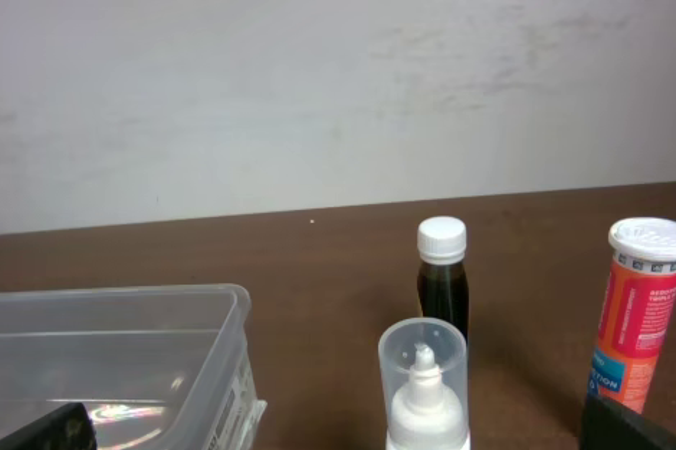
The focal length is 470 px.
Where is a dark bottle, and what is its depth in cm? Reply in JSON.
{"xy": [440, 281], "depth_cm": 30.0}
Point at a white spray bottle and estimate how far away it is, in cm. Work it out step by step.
Location: (426, 423)
Endpoints: (387, 419), (468, 415)
Size in the image = √((468 − 387)² + (419 − 415)²) = 81 px
Physical size ≈ 2.9 cm
Depth = focal length × physical size / size in the image = 470 × 2.9 / 81 = 16.8 cm
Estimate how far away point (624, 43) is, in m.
0.514
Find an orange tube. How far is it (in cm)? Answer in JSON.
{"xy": [639, 317], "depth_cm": 22.1}
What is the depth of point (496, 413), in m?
0.301
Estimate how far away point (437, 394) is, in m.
0.151
